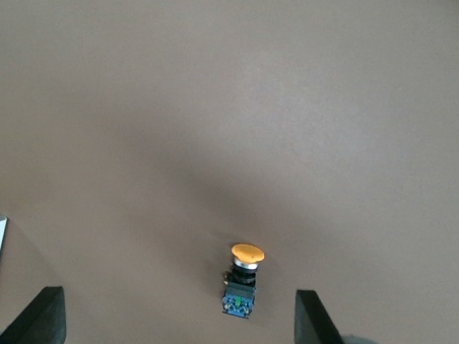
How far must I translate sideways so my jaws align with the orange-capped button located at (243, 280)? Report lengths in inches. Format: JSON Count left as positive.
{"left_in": -2.1}

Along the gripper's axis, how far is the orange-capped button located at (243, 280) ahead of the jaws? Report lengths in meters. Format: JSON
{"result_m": 0.281}

